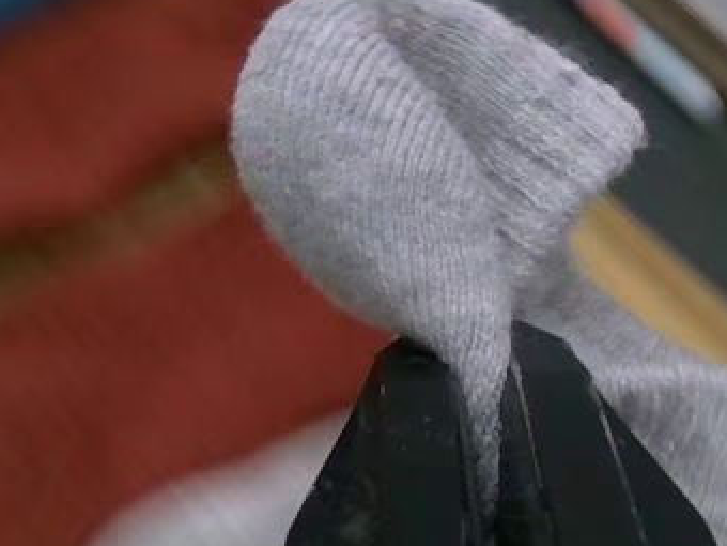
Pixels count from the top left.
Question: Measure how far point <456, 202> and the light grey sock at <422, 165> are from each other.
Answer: 0.2 in.

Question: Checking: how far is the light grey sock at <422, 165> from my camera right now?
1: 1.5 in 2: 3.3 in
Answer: 2: 3.3 in

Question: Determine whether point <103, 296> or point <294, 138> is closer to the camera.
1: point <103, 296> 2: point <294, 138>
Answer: 2: point <294, 138>

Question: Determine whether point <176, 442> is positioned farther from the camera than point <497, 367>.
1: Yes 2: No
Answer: 1: Yes

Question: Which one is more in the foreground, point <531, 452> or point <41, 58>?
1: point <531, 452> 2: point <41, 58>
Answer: 1: point <531, 452>

